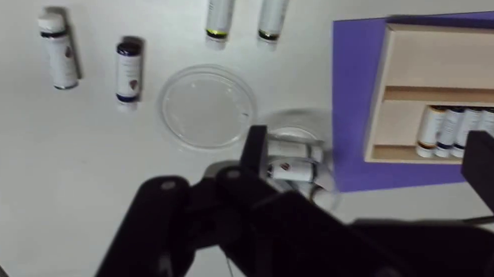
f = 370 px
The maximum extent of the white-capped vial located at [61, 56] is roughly 8.0 centimetres.
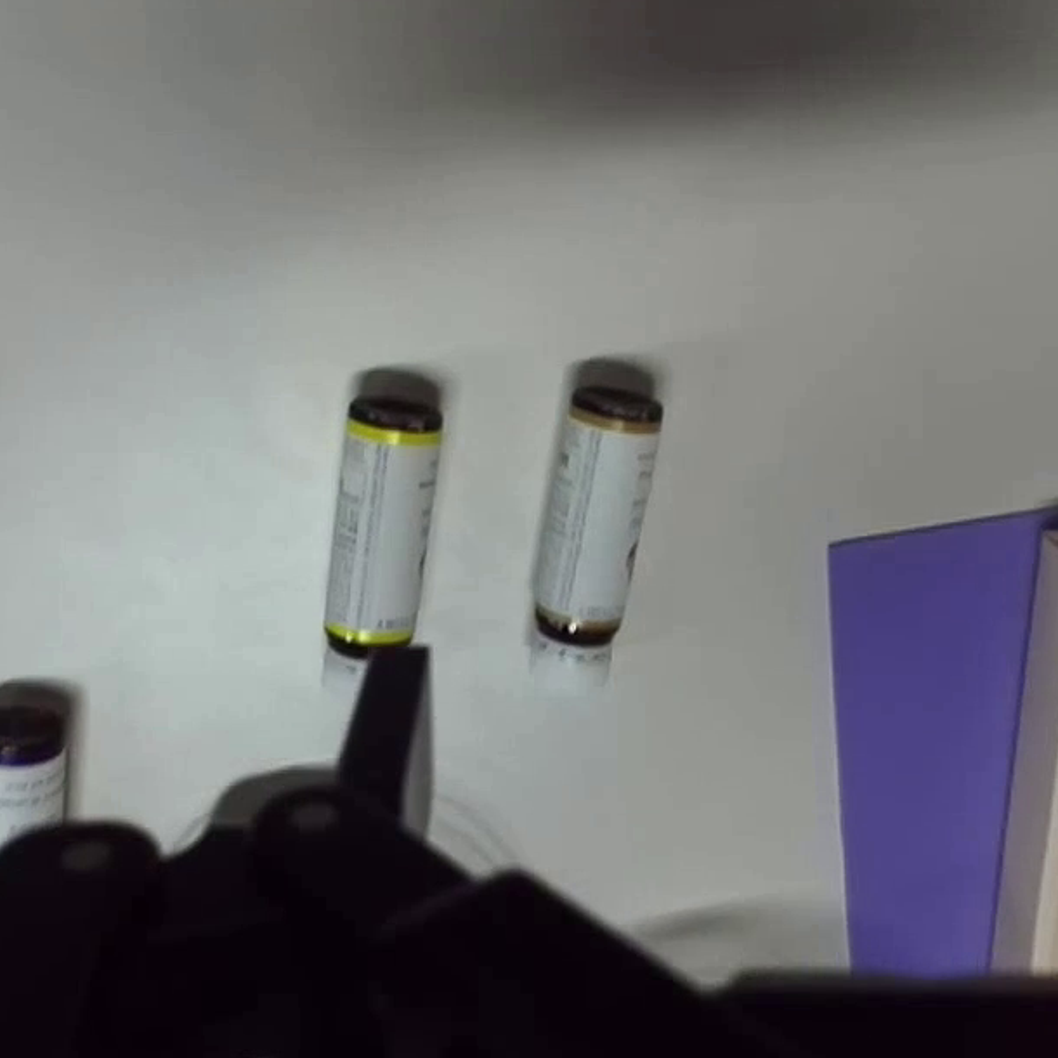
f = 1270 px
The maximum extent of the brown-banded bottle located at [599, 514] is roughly 8.5 centimetres.
